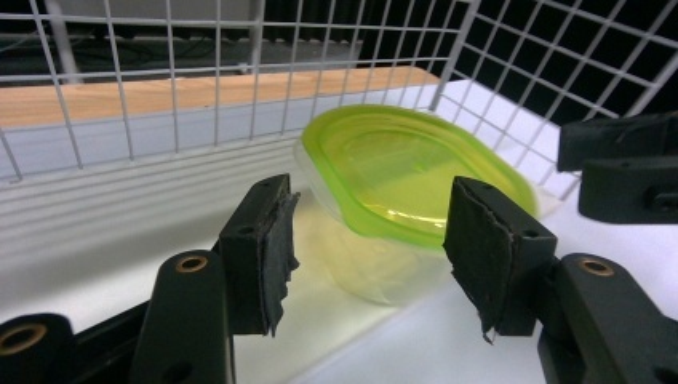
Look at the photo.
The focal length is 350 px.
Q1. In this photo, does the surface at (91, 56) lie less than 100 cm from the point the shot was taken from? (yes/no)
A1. no

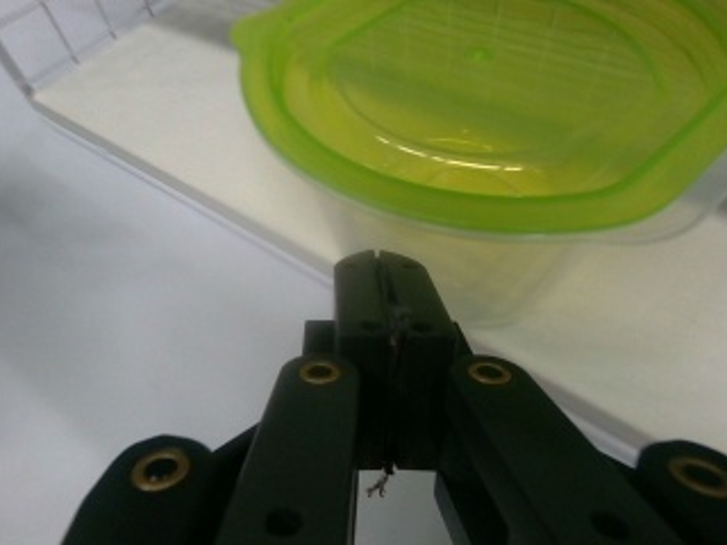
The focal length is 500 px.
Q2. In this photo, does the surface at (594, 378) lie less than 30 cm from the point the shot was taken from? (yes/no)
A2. yes

